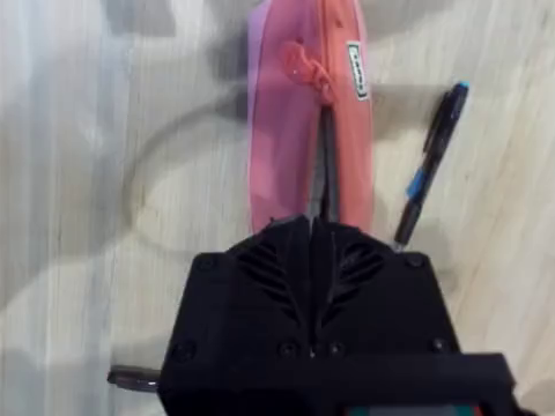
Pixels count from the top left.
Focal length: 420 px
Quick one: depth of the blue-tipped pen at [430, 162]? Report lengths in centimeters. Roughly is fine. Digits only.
31
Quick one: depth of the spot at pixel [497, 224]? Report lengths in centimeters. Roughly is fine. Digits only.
33
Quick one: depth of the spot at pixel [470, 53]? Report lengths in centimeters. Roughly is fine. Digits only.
29
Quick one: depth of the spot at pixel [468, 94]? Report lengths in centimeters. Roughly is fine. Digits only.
30
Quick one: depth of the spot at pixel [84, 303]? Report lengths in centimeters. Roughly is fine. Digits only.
37
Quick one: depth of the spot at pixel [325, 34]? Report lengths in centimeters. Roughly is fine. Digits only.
22
